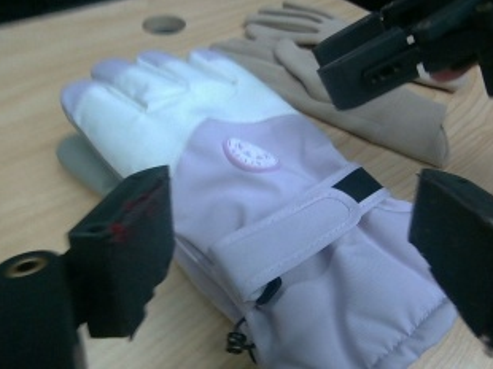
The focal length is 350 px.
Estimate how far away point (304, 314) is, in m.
0.136
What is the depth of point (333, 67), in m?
0.159
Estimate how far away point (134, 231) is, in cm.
7.2
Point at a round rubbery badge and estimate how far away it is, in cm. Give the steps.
Location: (247, 156)
Edges: (222, 147), (276, 167)
Size in the image = √((276 - 222)² + (167 - 147)²) = 58 px
Actual size ≈ 2.8 cm
Distance from the camera = focal length × actual size / size in the image = 350 × 2.8 / 58 = 16.9 cm
